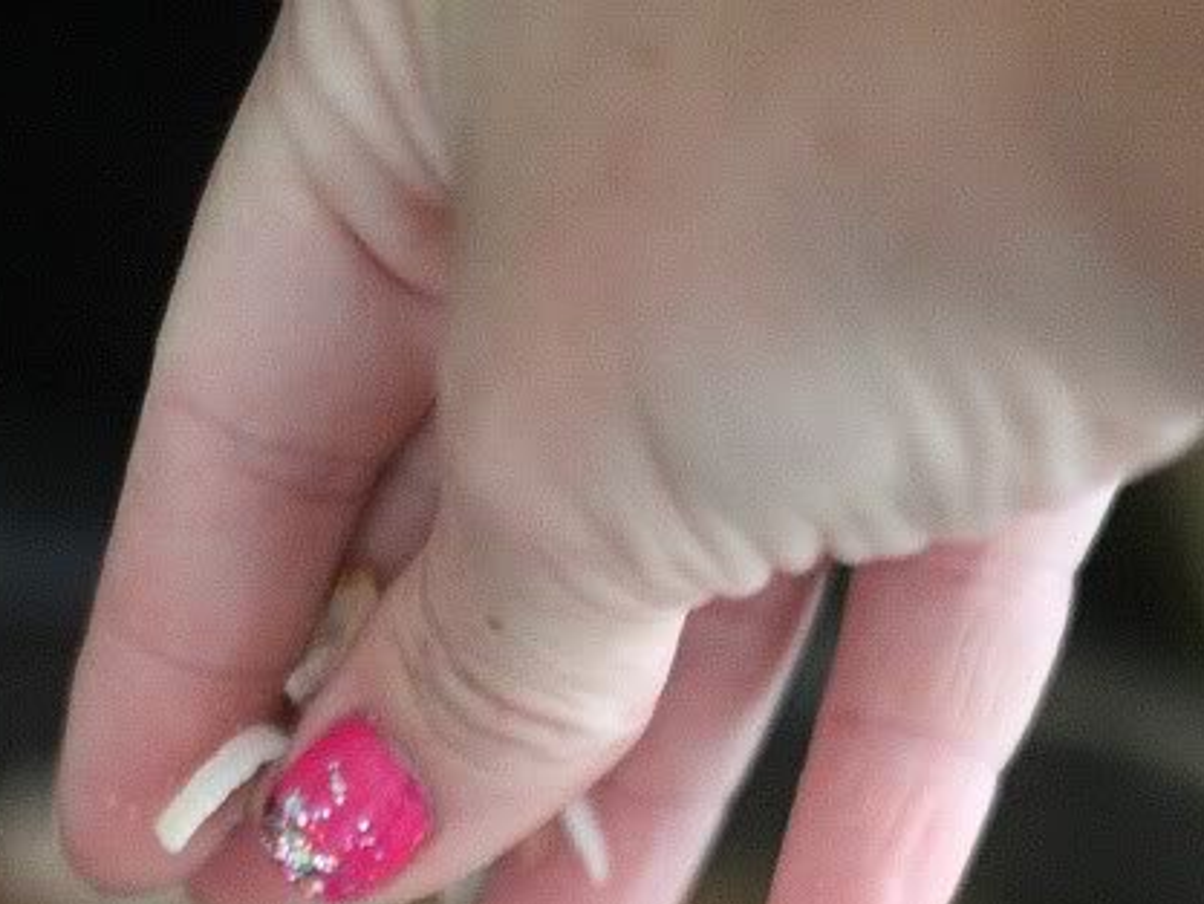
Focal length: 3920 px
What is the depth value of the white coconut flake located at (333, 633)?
approx. 31.4 centimetres
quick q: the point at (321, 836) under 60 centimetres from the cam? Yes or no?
yes
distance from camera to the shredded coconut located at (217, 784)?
approx. 31.2 centimetres
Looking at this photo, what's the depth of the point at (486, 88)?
approx. 25.4 centimetres
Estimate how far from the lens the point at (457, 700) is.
approx. 27.3 centimetres
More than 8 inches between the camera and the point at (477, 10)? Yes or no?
yes
